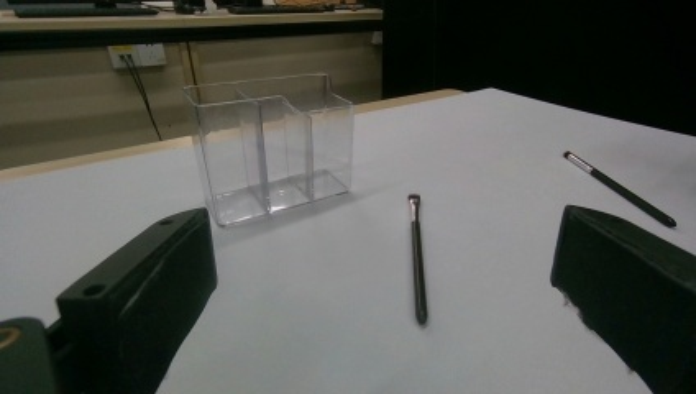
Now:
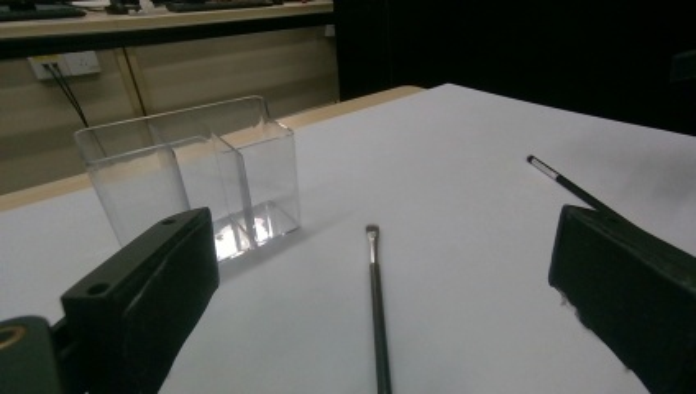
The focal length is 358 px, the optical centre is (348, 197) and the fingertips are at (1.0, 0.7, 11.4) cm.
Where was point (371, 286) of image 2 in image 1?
[412, 240]
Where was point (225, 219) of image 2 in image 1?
[284, 180]
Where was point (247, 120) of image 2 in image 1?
[312, 96]
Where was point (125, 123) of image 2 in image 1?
[221, 83]
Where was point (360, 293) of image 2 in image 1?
[402, 243]
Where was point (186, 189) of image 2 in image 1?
[264, 145]
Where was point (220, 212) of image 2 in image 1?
[280, 174]
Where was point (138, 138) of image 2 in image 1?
[229, 97]
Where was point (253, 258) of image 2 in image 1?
[309, 211]
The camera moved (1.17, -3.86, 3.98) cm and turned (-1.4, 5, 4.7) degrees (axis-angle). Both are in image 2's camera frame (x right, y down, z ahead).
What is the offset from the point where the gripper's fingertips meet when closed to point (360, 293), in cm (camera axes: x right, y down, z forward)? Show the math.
In image 1: (402, 243)
Lens distortion: small
With the camera's turn undone = (402, 243) rotated by (1.4, -5, -4.7) degrees = (373, 230)
Shift in y = 230 − 293 = -63 px
Pixels from centre = 230 − 197 = 33 px
Depth = (focal length × move down − pixels from centre × move ahead) / shift = (358 × (-3.86) − 33 × 3.98) / (-63) = (-1381.88 − 131.34) / (-63) = -1513.22 / (-63) = 24.0 cm
Right of the camera = (x − centre x) × depth / focal length = (360 − 348) × 24.0 / 358 = 0.8 cm
Down from the camera = (y − centre y) × depth / focal length = (293 − 197) × 24.0 / 358 = 6.4 cm
Offset = (right, down, depth) − fingertips = (0.8, 6.4, 24.0) − (1.0, 0.7, 11.4) = (-0.2, 5.7, 12.6) cm
Would closing now pinch that exact spot? no
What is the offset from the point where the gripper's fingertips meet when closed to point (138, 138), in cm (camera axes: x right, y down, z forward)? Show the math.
In image 1: (229, 97)
Lens distortion: small
With the camera's turn undone = (229, 97) rotated by (1.4, -5, -4.7) degrees = (184, 96)
Shift in x = 184 − 138 = 46 px
Pixels from centre = 184 − 348 = -164 px
Depth = (focal length × move right − pixels from centre × move ahead) / shift = (358 × 1.17 − (-164) × 3.98) / 46 = (418.86 − (-652.72)) / 46 = 1071.58 / 46 = 23.3 cm
Right of the camera = (x − centre x) × depth / focal length = (138 − 348) × 23.3 / 358 = -13.7 cm
Down from the camera = (y − centre y) × depth / focal length = (138 − 197) × 23.3 / 358 = -3.8 cm
Offset = (right, down, depth) − fingertips = (-13.7, -3.8, 23.3) − (1.0, 0.7, 11.4) = (-14.7, -4.5, 11.9) cm
Would closing now pinch that exact spot? no
